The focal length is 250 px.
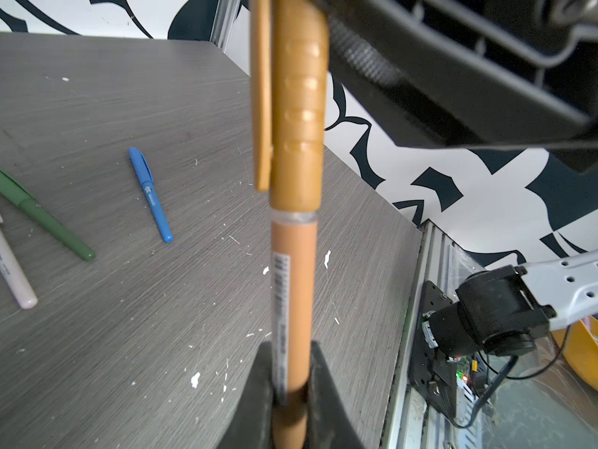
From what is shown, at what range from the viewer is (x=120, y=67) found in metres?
0.410

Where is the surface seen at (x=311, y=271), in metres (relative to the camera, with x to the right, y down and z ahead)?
(0.003, 0.011, 0.062)

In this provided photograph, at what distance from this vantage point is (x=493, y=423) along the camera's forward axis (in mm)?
375

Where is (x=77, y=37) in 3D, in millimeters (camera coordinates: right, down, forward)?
(-381, -298, 397)

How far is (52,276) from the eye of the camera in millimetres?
215

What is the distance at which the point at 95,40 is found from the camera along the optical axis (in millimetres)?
417

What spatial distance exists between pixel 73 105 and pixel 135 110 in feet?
0.249

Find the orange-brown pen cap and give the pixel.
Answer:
[297,116]

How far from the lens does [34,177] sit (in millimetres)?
249

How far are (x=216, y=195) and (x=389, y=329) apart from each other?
1.032ft

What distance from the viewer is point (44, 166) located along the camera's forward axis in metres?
0.260

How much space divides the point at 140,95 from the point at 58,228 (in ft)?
0.876

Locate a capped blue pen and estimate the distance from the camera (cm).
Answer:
[150,195], 29.6 cm

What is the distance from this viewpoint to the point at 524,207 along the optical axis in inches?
21.58

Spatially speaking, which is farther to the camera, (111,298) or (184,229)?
(184,229)

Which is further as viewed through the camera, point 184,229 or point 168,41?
point 168,41

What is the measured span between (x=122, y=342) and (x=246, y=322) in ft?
0.384

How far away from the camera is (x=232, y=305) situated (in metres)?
0.284

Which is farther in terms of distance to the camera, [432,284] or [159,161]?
[432,284]
